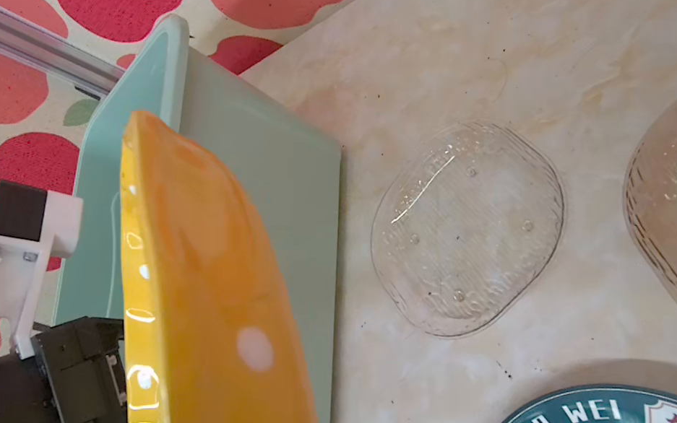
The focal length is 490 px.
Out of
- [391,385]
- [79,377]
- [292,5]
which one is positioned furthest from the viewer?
[292,5]

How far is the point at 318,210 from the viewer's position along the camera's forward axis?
0.445 meters

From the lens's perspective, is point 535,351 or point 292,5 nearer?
point 535,351

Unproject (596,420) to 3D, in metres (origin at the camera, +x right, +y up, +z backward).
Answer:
(0.145, -0.113, -0.286)

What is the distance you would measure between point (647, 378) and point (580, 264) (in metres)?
0.071

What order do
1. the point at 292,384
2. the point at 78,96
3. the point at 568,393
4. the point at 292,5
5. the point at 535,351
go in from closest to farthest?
the point at 292,384 < the point at 568,393 < the point at 535,351 < the point at 292,5 < the point at 78,96

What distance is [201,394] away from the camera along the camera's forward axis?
6.4 centimetres

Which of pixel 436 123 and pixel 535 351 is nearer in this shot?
pixel 535 351

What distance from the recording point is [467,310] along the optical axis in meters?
0.366

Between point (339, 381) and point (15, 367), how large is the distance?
0.893 feet

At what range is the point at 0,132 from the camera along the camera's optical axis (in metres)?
0.621

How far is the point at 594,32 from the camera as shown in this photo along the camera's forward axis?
0.364 m

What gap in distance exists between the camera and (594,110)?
1.145 feet

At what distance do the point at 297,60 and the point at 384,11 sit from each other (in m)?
0.131

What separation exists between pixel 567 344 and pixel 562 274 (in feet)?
0.138

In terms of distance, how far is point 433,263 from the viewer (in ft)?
1.304

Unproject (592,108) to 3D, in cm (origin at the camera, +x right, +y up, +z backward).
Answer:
(16.3, 6.0, -35.0)

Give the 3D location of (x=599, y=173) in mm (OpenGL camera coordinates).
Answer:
(162, 20, -334)

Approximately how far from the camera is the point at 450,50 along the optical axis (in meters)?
0.446

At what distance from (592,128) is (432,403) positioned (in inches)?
8.16

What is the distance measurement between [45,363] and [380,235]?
29.2 cm

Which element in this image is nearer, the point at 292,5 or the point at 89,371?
the point at 89,371

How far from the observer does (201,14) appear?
24.16 inches
